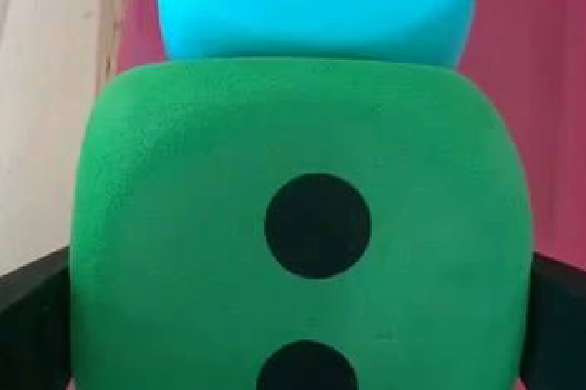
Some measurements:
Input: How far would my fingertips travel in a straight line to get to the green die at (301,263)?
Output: 25 millimetres
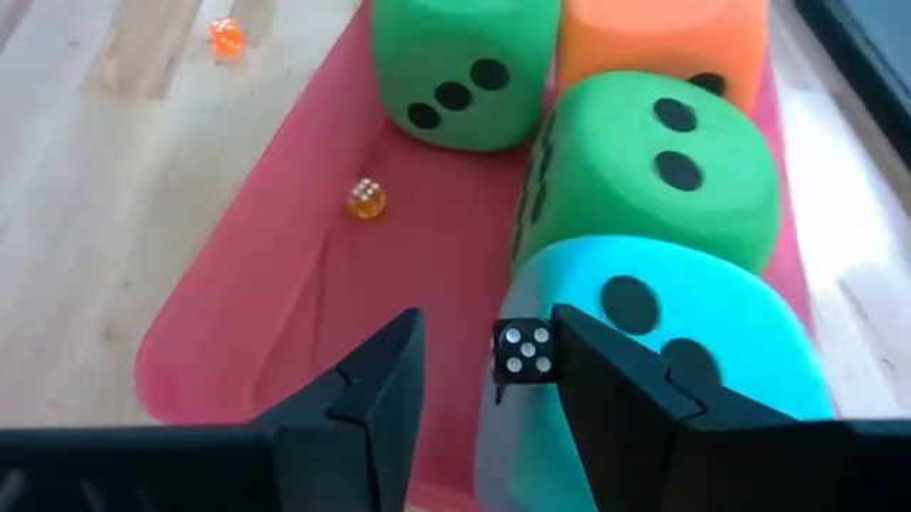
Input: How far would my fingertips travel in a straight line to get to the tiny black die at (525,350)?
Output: 8 millimetres
